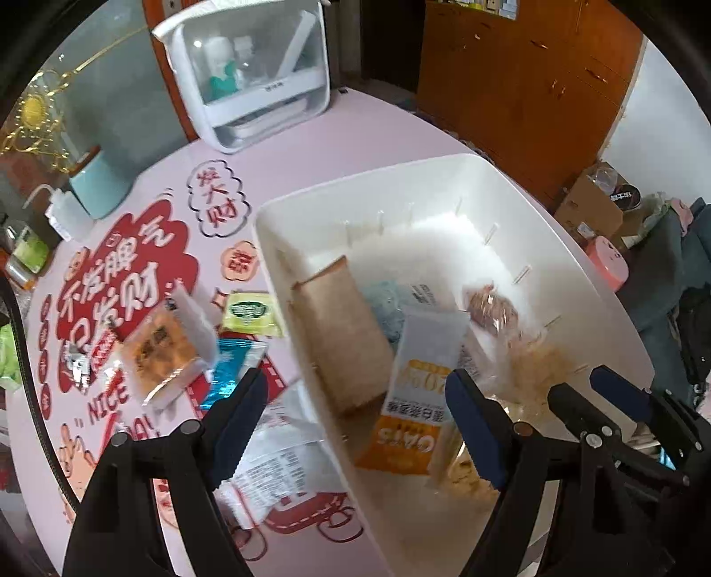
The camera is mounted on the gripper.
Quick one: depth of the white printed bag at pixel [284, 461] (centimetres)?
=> 15.6 centimetres.
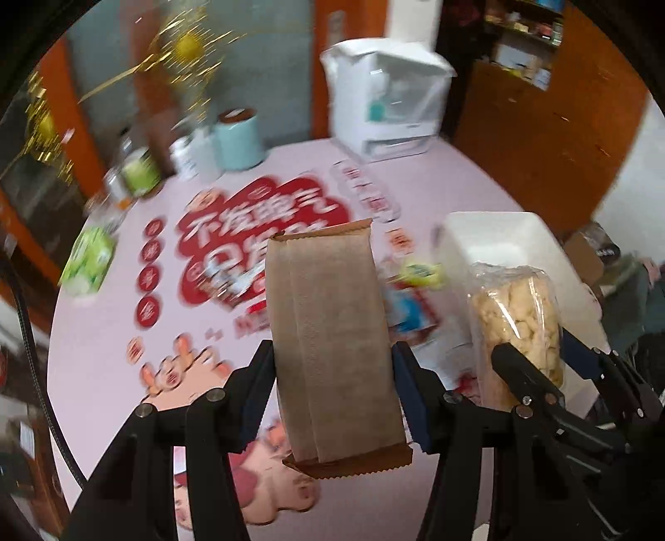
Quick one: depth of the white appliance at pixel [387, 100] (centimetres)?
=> 46.4 centimetres.
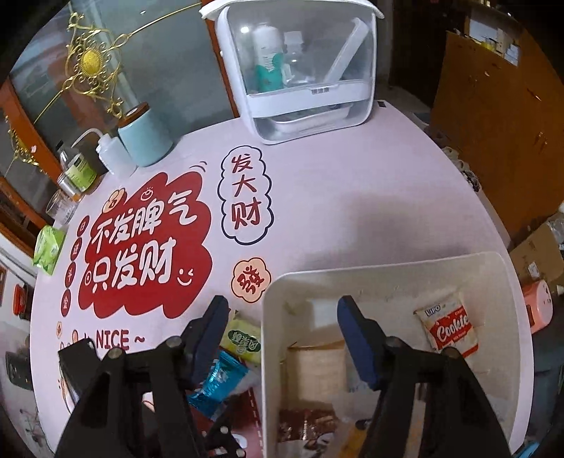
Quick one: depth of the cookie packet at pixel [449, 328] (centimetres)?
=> 17.1 centimetres.
